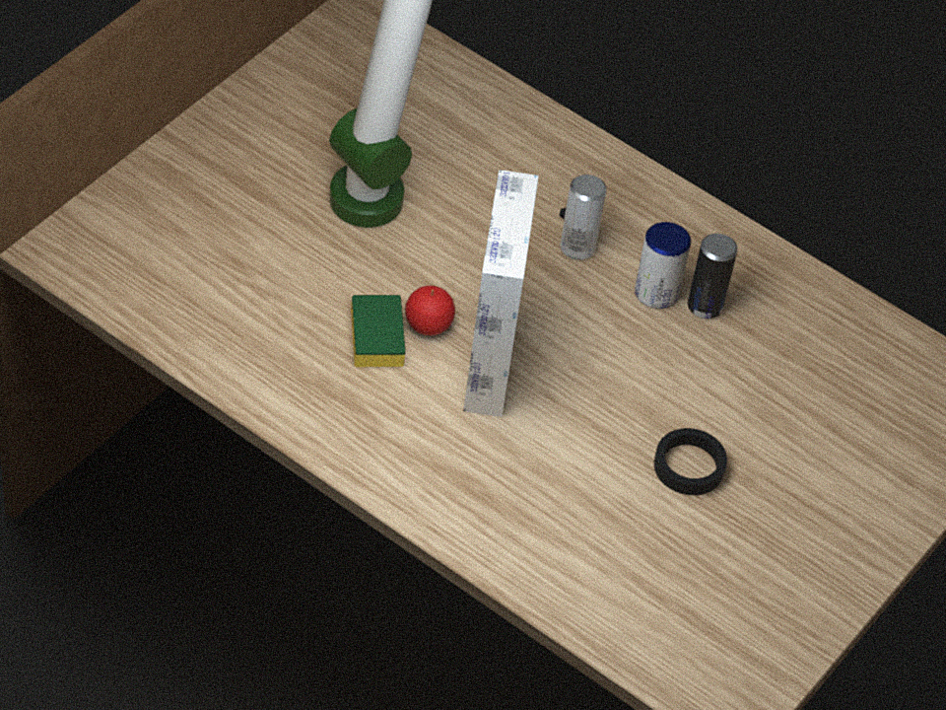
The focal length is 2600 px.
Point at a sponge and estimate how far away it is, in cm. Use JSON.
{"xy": [377, 330], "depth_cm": 365.9}
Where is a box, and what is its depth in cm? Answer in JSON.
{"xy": [500, 292], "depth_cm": 342.3}
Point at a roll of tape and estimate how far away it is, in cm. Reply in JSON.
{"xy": [695, 441], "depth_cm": 361.0}
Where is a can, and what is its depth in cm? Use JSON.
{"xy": [582, 217], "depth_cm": 374.9}
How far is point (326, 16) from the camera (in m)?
4.110
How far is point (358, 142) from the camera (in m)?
3.734
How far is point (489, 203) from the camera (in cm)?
388.1
